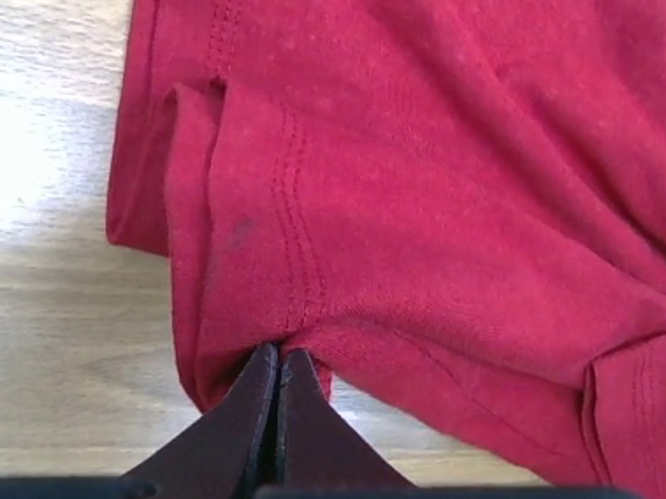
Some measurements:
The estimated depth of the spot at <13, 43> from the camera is nineteen centimetres.
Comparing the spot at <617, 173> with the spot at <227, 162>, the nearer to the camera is the spot at <227, 162>.
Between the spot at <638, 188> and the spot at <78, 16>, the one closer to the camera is the spot at <78, 16>.
